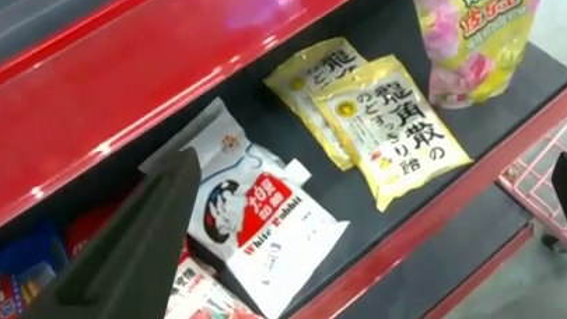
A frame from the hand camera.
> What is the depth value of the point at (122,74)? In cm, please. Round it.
approximately 16cm
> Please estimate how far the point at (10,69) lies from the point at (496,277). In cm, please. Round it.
approximately 100cm
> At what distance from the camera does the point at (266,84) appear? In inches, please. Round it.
approximately 26in
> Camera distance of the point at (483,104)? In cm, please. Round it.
approximately 58cm
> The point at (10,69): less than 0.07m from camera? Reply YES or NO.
NO
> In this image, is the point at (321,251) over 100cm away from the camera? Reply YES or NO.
NO
